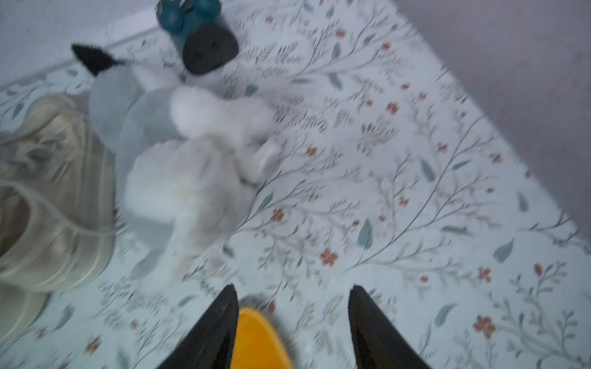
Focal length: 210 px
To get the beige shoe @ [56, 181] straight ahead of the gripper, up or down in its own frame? down
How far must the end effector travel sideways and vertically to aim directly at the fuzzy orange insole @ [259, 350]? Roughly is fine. 0.03m to the left and 0.15m down
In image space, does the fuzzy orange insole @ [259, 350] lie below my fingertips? yes
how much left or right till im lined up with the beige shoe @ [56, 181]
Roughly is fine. 0.28m to the left
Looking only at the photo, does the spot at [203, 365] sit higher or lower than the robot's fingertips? lower
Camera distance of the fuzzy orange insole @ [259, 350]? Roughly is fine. roughly 0.21m
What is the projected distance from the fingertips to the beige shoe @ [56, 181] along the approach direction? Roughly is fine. roughly 0.15m
